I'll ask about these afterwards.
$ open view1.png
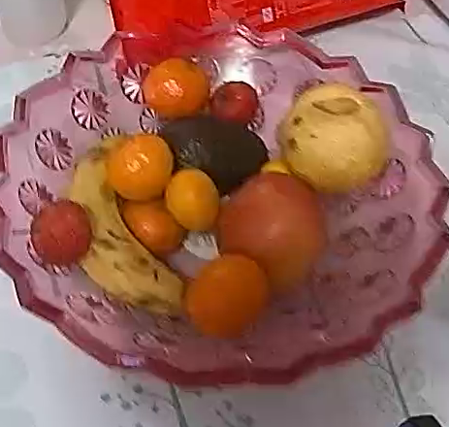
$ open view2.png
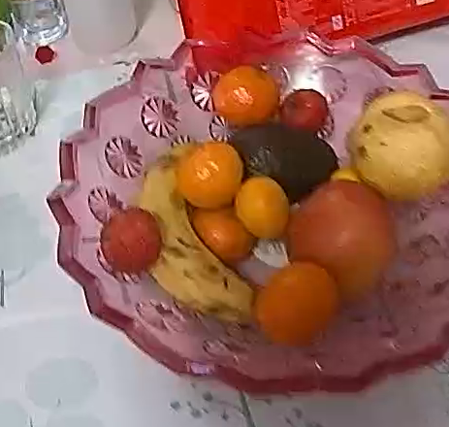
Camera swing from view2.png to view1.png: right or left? right
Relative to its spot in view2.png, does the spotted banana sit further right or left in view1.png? left
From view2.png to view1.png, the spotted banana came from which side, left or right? right
